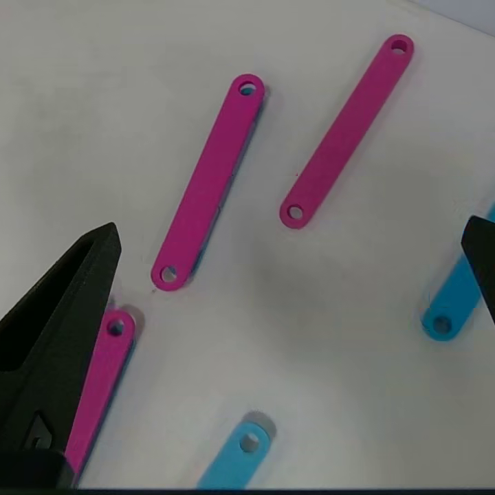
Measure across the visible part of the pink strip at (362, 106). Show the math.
Physical span ≈ 12.8 cm
Edges: (287, 225), (407, 36)
Span in the image = √((407 - 287)² + (225 - 36)²) = 224 px
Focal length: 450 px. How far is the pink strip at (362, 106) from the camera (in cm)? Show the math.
Distance from the camera = focal length · physical span / span in the image = 450 · 12.8 / 224 = 25.7 cm
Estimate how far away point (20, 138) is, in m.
0.275
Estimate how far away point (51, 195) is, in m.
0.266
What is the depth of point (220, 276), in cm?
24.8
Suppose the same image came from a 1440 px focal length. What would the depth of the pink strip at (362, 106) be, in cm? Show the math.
Distance from the camera = focal length · physical span / span in the image = 1440 · 12.8 / 224 = 82.3 cm
